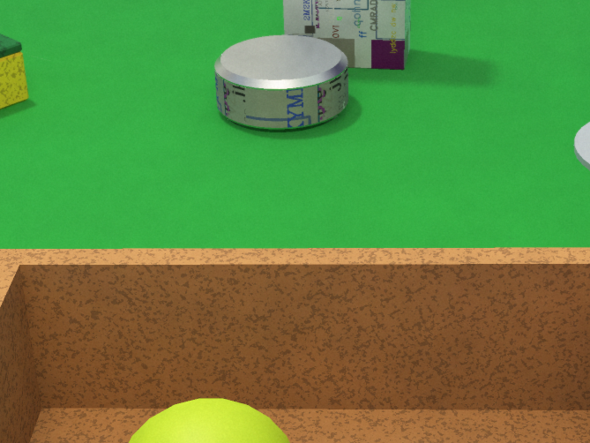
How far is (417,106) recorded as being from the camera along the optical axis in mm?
833

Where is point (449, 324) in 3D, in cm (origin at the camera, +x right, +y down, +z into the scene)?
(6.3, 4.2, 52.8)

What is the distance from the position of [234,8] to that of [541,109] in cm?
29.1

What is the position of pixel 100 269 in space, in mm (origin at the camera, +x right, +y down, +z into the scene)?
(-79, 19, 523)

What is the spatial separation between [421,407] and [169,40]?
477 millimetres

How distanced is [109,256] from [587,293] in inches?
7.63

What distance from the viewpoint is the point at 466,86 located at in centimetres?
86.0

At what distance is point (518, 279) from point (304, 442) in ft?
0.362

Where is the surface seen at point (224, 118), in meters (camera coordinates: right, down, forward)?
(-0.045, -0.066, 0.825)

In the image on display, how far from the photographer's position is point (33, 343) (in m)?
0.543

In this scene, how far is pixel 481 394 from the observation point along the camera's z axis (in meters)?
0.544

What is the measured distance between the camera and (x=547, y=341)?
0.530m

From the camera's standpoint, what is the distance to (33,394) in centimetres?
54.4

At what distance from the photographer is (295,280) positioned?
52.1 centimetres

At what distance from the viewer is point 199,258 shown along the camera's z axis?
0.524m

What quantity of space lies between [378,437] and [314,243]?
0.169 m

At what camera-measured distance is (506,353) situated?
1.750 ft
